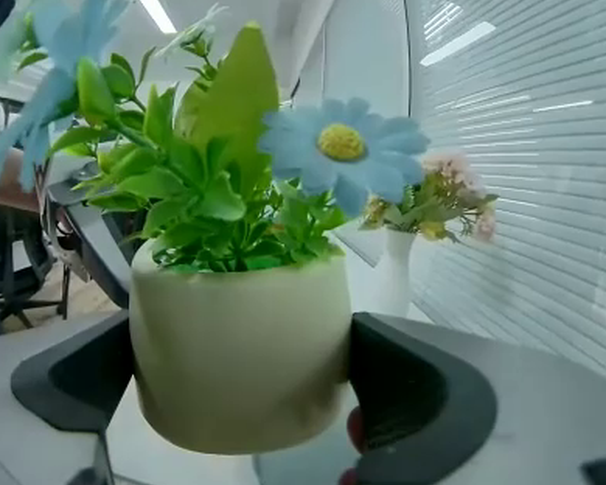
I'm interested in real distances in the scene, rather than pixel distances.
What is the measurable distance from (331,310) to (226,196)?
0.06 meters

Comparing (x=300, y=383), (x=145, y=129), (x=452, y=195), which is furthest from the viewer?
(x=452, y=195)

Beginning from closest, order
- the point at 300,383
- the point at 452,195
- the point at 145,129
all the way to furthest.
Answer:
the point at 145,129, the point at 300,383, the point at 452,195

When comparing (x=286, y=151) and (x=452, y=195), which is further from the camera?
(x=452, y=195)

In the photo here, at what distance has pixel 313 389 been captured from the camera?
0.09 meters

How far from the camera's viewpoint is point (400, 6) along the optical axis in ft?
1.79

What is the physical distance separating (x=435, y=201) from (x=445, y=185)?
0.03m

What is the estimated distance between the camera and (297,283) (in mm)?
81

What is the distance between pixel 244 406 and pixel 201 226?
6.7cm

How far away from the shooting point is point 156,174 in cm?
6.4

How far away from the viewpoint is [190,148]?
0.07 m

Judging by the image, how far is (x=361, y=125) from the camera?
0.259 ft

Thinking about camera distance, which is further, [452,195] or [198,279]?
[452,195]

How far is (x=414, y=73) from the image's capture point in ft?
1.92

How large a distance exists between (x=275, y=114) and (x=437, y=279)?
2.022ft

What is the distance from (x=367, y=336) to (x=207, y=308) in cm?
6.2

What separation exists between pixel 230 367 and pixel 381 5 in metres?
1.16

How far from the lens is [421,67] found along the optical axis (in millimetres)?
548

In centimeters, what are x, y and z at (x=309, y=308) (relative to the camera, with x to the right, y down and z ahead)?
(0.3, 2.3, 8.5)

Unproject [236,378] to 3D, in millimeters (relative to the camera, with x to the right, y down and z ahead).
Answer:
(-21, 48, 76)

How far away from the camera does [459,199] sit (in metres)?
0.36

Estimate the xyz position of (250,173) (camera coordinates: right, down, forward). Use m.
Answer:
(-0.018, -0.024, 0.078)

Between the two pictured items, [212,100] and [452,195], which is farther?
[452,195]
